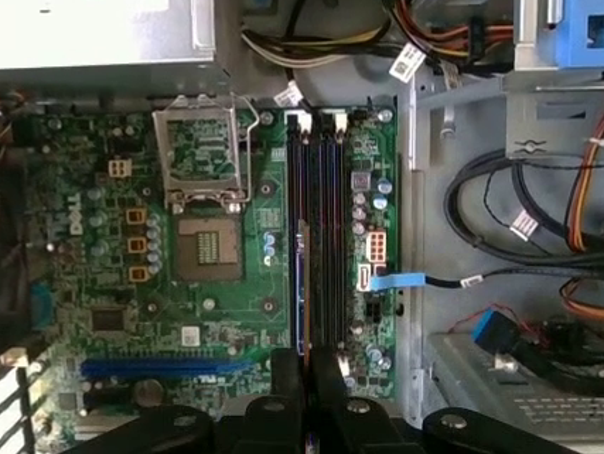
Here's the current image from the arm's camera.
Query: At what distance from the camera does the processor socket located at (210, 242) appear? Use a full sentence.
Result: The camera sees the processor socket located at (210, 242) at a depth of 35.0 cm.
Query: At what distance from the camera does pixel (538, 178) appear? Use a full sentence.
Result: The camera sees pixel (538, 178) at a depth of 36.1 cm.
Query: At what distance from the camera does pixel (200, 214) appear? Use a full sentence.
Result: The camera sees pixel (200, 214) at a depth of 34.7 cm.
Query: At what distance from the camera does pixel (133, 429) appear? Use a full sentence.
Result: The camera sees pixel (133, 429) at a depth of 10.6 cm.
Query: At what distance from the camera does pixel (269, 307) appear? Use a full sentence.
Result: The camera sees pixel (269, 307) at a depth of 35.8 cm.
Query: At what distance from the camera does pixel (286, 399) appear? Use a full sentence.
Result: The camera sees pixel (286, 399) at a depth of 12.5 cm.
